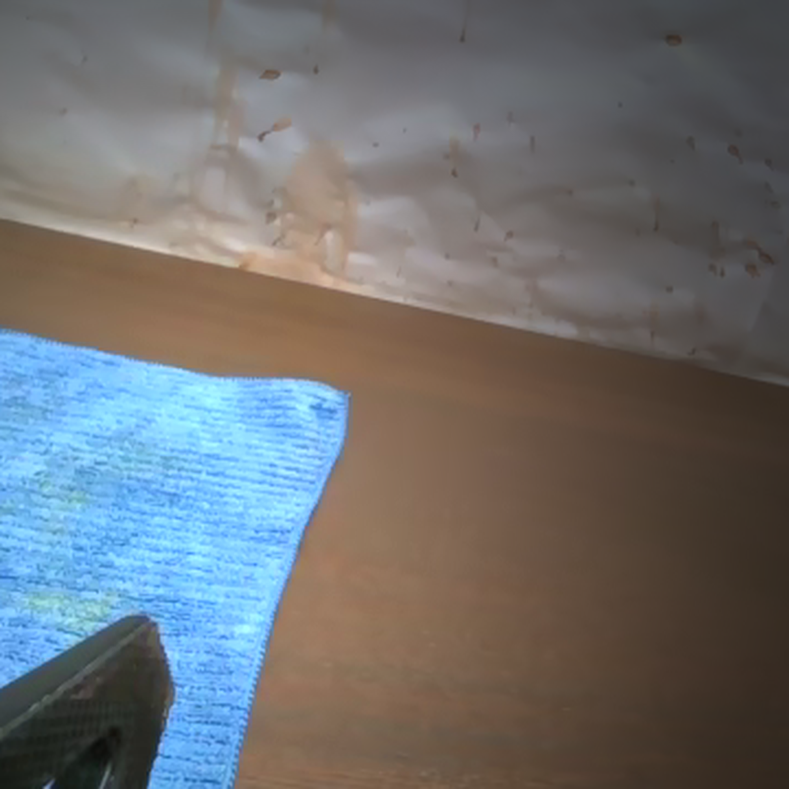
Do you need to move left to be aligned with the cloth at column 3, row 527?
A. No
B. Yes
B.
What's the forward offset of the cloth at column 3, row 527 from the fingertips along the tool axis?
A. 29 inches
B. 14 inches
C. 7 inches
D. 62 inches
C.
